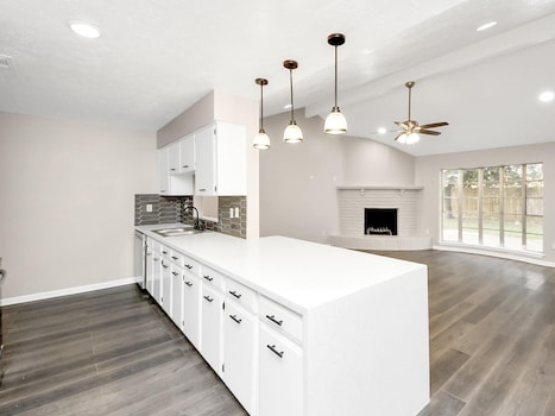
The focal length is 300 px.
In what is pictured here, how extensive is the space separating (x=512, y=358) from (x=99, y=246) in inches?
194

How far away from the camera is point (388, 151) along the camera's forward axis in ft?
22.8

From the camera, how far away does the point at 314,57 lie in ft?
7.54

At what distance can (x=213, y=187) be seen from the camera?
304 centimetres

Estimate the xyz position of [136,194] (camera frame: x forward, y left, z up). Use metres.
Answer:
(4.75, 2.00, 0.21)

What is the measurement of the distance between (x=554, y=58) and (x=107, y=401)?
528cm

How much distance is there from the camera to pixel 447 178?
661cm

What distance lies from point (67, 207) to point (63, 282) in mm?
967

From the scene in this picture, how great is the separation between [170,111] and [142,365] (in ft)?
8.76

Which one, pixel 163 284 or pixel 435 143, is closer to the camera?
pixel 163 284

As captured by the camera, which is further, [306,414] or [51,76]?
[51,76]

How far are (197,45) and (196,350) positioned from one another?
2326mm

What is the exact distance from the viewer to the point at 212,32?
198 centimetres

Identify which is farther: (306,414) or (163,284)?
(163,284)

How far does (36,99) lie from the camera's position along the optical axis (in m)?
3.48

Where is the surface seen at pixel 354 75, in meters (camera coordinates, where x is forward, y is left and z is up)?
(2.59, -0.70, 1.18)

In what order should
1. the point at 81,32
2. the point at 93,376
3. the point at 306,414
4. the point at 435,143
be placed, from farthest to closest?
the point at 435,143, the point at 93,376, the point at 81,32, the point at 306,414

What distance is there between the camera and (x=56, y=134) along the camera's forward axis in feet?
14.0

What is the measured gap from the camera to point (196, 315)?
244 centimetres

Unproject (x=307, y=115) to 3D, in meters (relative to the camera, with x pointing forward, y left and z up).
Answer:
(6.32, -0.67, 1.95)

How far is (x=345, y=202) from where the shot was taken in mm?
7192

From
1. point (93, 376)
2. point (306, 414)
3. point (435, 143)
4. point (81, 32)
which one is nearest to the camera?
point (306, 414)

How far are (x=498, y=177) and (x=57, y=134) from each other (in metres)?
7.55
